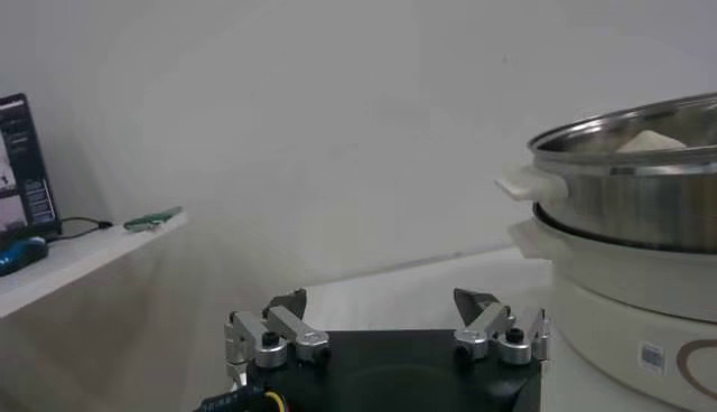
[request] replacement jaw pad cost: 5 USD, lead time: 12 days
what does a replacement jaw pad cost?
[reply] A replacement jaw pad costs 5 USD.
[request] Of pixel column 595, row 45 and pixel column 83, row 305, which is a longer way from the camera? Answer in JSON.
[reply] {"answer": "pixel column 83, row 305"}
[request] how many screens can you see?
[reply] There is one screen, at the left edge.
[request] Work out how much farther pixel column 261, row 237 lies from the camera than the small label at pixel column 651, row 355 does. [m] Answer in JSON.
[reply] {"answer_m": 0.431}
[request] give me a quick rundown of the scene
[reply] A black gripper with two metal jaws points toward a plain pale wall. On the right is a white electric cooker with a metal steamer tier on top and something pale inside. On the left, a white shelf holds a screen, a blue and black object, a dark cable and a small green item.
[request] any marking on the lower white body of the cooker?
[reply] Yes, there's a small square sticker that looks like a code, next to a brownish curved outline.
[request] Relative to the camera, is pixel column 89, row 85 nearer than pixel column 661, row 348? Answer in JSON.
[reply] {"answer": false}
